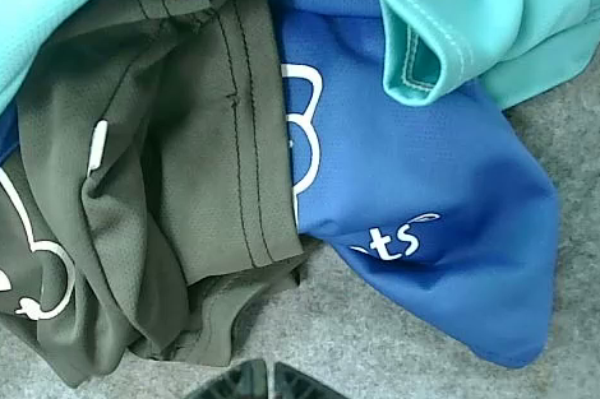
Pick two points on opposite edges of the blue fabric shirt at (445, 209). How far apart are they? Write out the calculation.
Physical span ≈ 12.8 cm
Edge pixels: (281, 56), (551, 308)
Span in the image = √((551 - 281)² + (308 - 56)²) = 369 px
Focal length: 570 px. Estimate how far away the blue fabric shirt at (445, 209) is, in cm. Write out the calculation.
Distance from the camera = focal length · physical span / span in the image = 570 · 12.8 / 369 = 19.8 cm
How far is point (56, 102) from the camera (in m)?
0.176
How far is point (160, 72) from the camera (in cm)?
19.5
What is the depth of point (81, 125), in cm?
17.5
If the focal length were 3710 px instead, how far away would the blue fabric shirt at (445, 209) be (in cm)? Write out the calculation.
Distance from the camera = focal length · physical span / span in the image = 3710 · 12.8 / 369 = 128.7 cm
